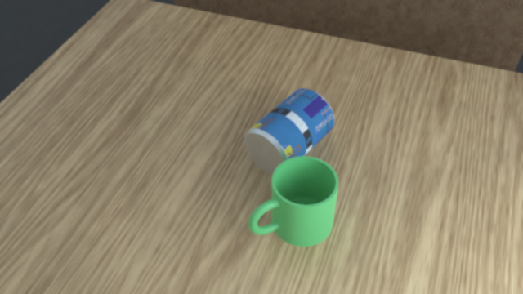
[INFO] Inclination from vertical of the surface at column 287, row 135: 57°
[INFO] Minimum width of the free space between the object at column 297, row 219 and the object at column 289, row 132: 0.9 inches
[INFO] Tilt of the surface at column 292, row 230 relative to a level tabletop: 90°
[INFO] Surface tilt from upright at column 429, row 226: 90°
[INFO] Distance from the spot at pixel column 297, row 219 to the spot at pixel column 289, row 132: 4.9 inches
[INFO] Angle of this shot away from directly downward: 44°
